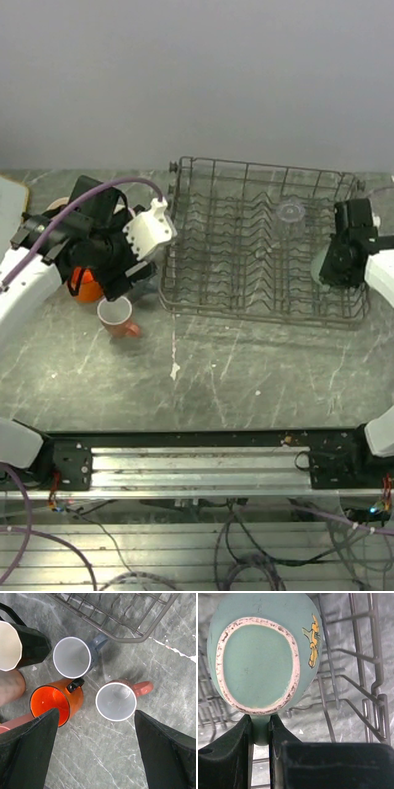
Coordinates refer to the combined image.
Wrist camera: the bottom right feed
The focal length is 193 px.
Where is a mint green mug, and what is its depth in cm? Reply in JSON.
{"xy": [262, 644], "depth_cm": 9.2}
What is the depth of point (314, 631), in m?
0.103
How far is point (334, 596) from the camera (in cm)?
19.8
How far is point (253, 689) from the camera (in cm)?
9.9
